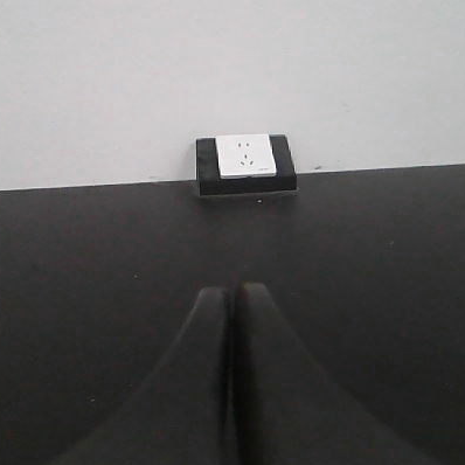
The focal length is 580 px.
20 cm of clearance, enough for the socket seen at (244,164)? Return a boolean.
true
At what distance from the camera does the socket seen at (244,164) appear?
Looking through the camera, the socket seen at (244,164) is about 86.6 cm away.
